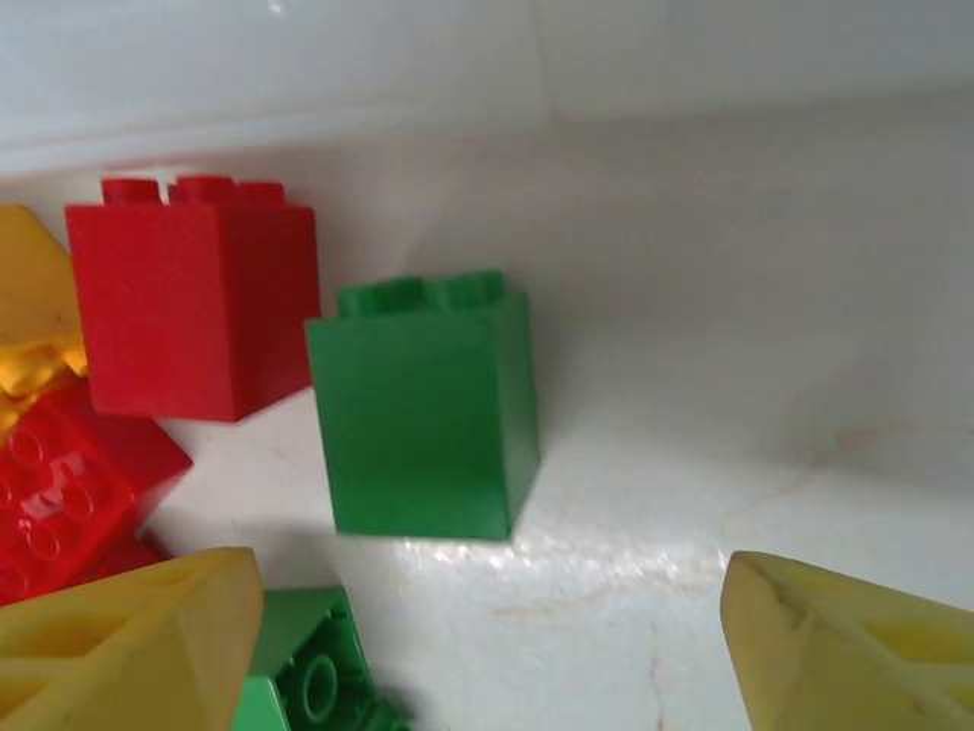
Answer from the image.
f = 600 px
Operator: With the block seen at (420, 364) as the destination, does the green lego seen at (309, 684) travel closer to the camera or farther from the camera?
Robot: closer
Operator: Which lateral side of the fingertips, as seen in the photo, is the studded yellow lego seen at (41, 346) on?
Robot: left
Operator: If the robot picked up the studded yellow lego seen at (41, 346), which horizontal direction would it need to carry it to reach the green lego seen at (309, 684)?
Robot: right
Operator: The block seen at (420, 364) is fixed in place; which horizontal direction should the studded yellow lego seen at (41, 346) be shifted to reach it?
Robot: right
Operator: In the camera image, is the green lego seen at (309, 684) up or down from the block seen at (420, 364)?
Robot: down
Operator: From what you can see on screen, is the green lego seen at (309, 684) up or down from the studded yellow lego seen at (41, 346)?
Robot: down
